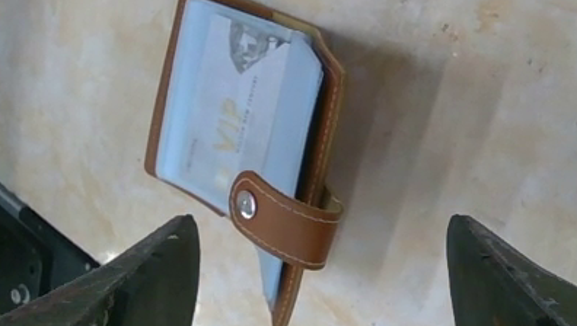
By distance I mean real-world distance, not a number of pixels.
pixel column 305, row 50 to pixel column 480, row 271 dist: 137 millimeters
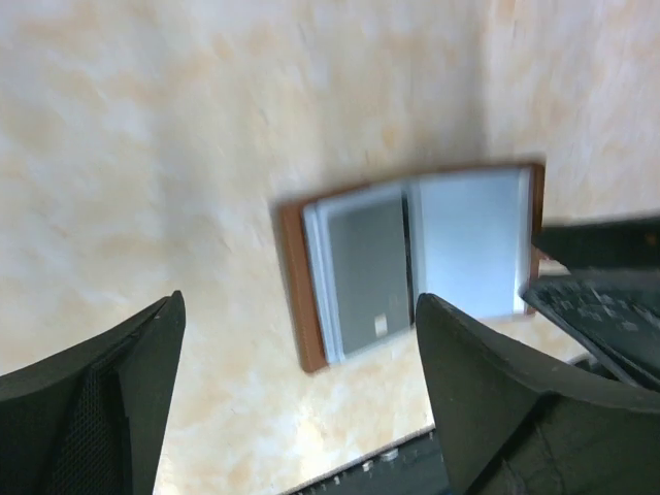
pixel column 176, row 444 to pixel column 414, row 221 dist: 182 millimeters
